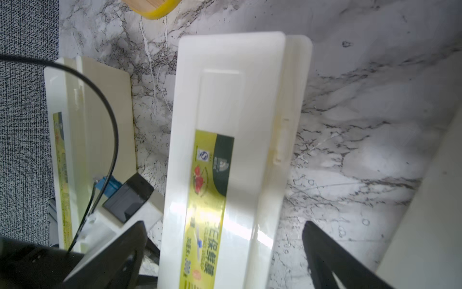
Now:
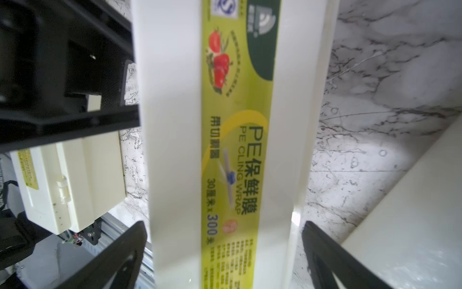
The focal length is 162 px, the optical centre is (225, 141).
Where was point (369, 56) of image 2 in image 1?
[328, 137]
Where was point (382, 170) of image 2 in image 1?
[370, 239]
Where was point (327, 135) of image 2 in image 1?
[310, 204]
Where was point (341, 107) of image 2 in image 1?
[316, 179]
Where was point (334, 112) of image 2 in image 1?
[311, 183]
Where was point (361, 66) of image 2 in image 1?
[324, 144]
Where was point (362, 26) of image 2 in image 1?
[316, 115]
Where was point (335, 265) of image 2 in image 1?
on the gripper
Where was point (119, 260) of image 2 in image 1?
on the gripper
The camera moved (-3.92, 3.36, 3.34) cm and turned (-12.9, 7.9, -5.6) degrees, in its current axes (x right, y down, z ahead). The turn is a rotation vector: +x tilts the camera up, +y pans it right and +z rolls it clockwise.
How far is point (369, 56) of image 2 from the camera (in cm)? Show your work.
In image 1: (328, 137)
Lens distortion: small, but non-square pixels can throw off triangulation
Depth by eye ≈ 13.4 cm
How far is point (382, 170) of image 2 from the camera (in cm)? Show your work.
In image 1: (370, 239)
Lens distortion: small, but non-square pixels can throw off triangulation
Depth by eye ≈ 14.6 cm
